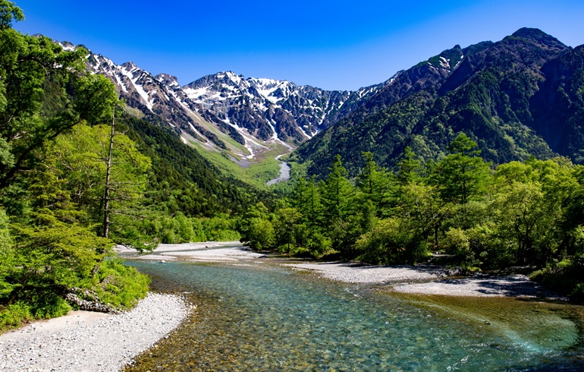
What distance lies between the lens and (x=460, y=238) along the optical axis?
3209cm

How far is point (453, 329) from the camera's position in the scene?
15750mm

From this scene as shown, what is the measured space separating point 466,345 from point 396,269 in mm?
23115

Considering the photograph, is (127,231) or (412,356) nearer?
(412,356)

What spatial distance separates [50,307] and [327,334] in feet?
45.3

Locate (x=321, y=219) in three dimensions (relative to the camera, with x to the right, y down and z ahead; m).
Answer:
(5.68, 6.25, 59.94)

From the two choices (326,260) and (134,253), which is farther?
(134,253)

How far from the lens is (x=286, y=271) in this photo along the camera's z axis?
1499 inches

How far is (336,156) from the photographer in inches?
2564

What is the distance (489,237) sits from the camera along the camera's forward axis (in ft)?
105

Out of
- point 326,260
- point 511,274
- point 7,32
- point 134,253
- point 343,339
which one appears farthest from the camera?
point 134,253

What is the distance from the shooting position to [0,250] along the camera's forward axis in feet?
51.0

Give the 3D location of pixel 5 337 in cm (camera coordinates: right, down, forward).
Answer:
(-1137, 601, 1256)

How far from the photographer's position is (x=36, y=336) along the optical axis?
13.1 m

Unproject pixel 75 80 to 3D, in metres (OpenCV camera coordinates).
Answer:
(-16.28, -7.95, 23.78)

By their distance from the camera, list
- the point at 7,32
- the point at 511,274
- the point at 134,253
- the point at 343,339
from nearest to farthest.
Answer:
the point at 343,339 < the point at 7,32 < the point at 511,274 < the point at 134,253

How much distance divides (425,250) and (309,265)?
15.4m

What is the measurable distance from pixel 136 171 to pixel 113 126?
12.5 meters

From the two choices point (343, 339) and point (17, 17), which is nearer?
point (343, 339)

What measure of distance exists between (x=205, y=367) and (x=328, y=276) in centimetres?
2309

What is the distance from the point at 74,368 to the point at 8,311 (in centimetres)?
610

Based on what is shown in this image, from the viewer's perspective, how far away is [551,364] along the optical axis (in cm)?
1156

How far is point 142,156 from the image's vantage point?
108 ft
